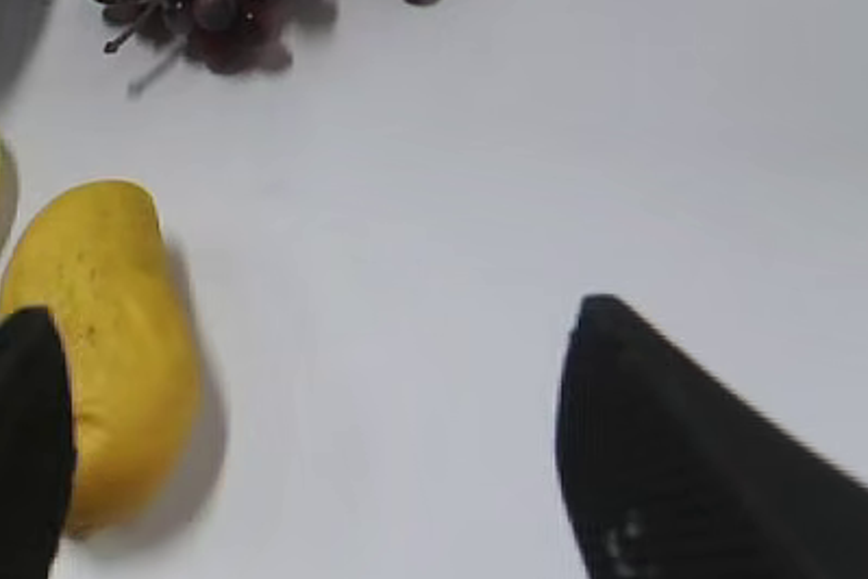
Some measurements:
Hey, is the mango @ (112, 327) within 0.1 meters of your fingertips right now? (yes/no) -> No.
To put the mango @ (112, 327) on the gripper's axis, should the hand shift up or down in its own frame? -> Down.
